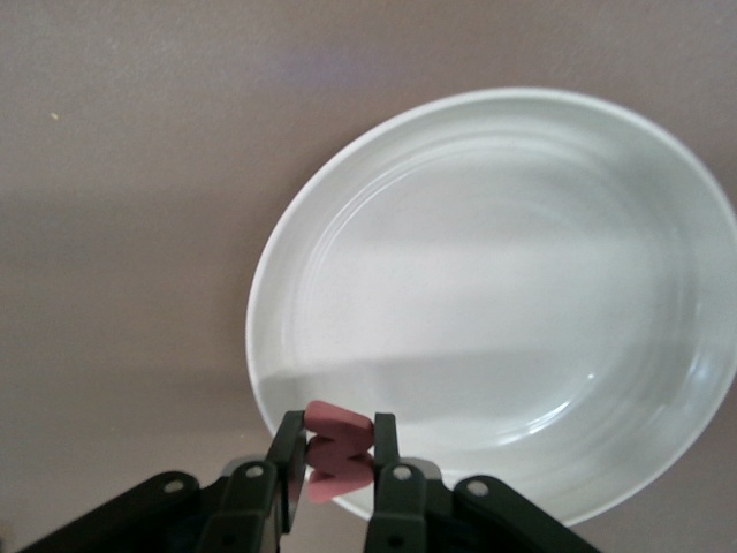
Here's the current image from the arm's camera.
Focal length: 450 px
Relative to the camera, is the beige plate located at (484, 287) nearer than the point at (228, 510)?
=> no
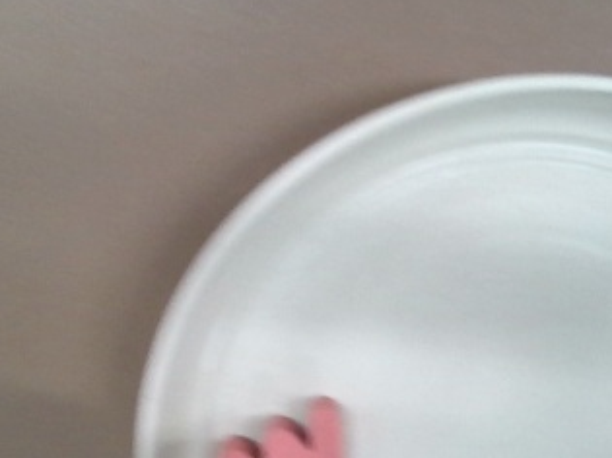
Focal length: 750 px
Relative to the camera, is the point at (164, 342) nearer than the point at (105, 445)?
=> yes
